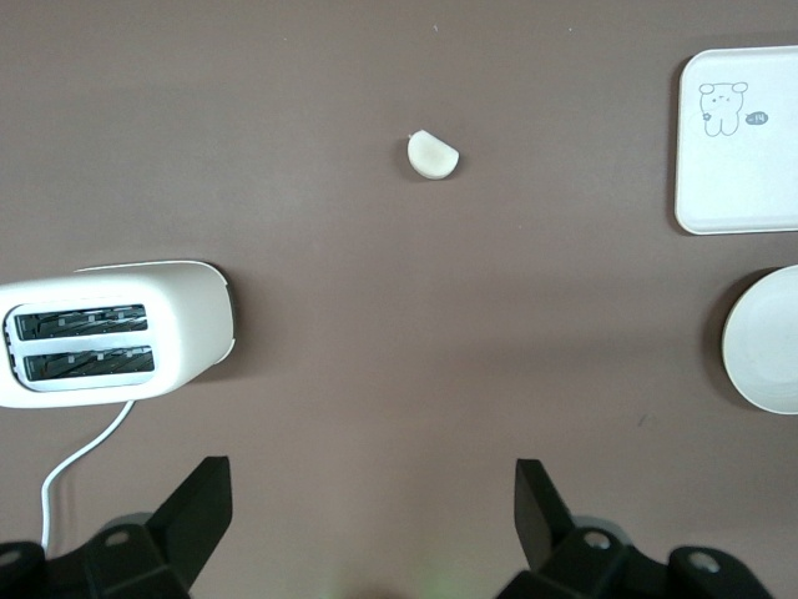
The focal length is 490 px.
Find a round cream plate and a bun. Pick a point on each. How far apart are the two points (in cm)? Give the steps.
Round cream plate: pixel (763, 340), depth ~ 63.8 cm
Bun: pixel (433, 155), depth ~ 57.2 cm
Gap in the image plane ~ 49.8 cm
Depth gap = 63.8 - 57.2 = 6.6 cm
Distance = sqrt(gap in the image plane**2 + depth gap**2) = sqrt(49.8**2 + 6.6**2) = 50.2 cm
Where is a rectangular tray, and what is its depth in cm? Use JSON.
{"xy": [743, 175], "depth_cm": 61.0}
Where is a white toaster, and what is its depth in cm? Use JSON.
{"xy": [110, 335], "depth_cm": 48.5}
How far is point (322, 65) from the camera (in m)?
0.584
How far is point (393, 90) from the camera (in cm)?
59.1
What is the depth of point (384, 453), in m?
0.657
